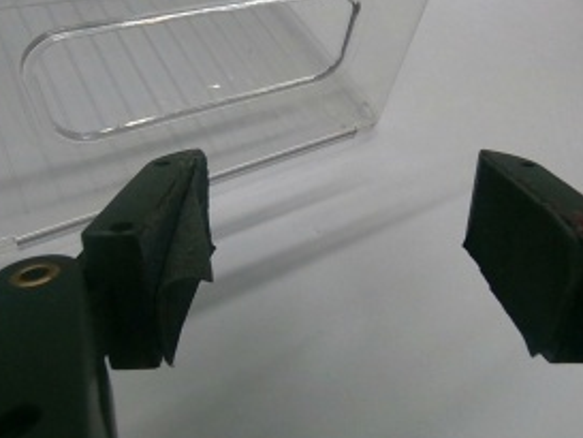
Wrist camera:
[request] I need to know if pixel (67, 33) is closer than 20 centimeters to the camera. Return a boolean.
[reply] true
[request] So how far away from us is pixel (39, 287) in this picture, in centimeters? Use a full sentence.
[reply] The depth of pixel (39, 287) is 7.2 centimeters.
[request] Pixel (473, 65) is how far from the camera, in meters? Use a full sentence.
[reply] The distance from the camera to pixel (473, 65) is 0.231 meters.
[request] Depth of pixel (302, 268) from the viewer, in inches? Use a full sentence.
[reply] The camera is separated from pixel (302, 268) by 6.1 inches.
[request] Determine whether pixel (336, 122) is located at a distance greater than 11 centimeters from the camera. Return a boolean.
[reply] true
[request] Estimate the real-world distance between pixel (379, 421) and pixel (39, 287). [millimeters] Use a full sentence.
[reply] As the crow flies, pixel (379, 421) to pixel (39, 287) is 99 millimeters.
